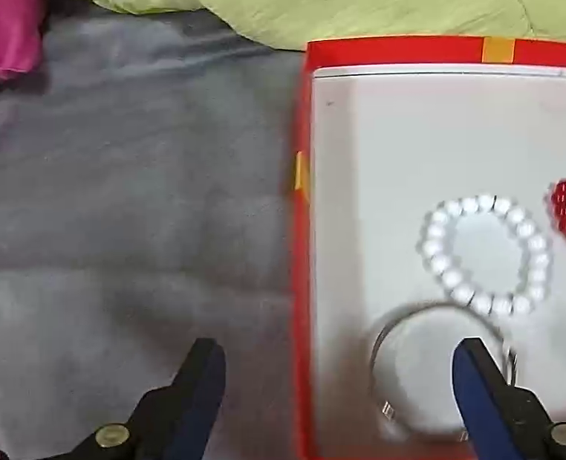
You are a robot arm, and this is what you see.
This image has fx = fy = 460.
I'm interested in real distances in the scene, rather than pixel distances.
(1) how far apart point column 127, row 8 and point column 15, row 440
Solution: My estimate is 0.339 m.
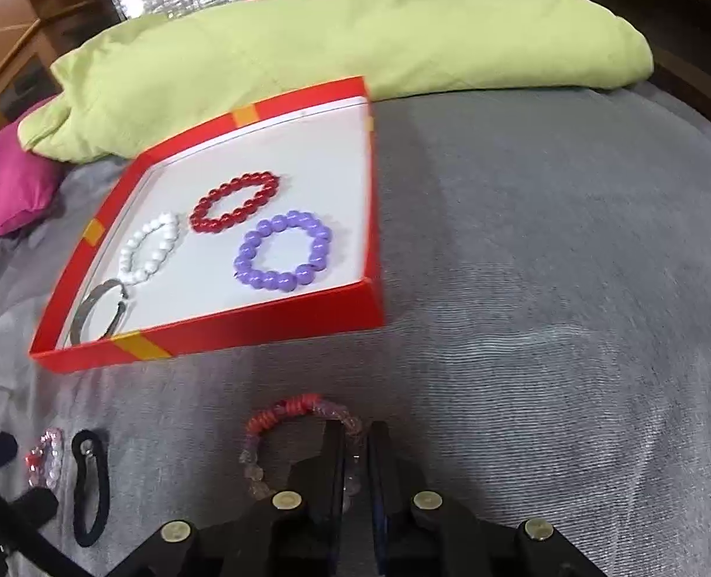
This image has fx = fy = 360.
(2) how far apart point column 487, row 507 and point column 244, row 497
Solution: My estimate is 0.093 m.
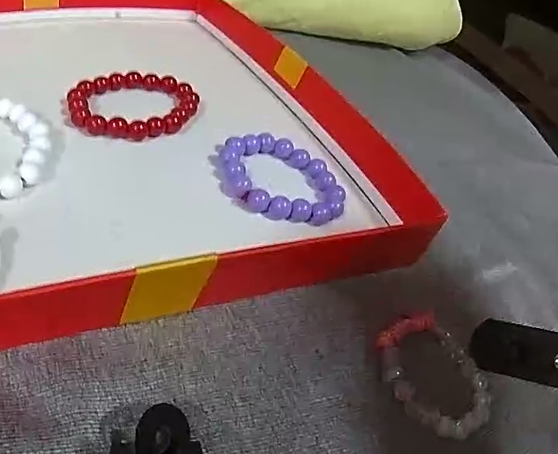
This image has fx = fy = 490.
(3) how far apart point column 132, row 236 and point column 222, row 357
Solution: My estimate is 0.055 m.
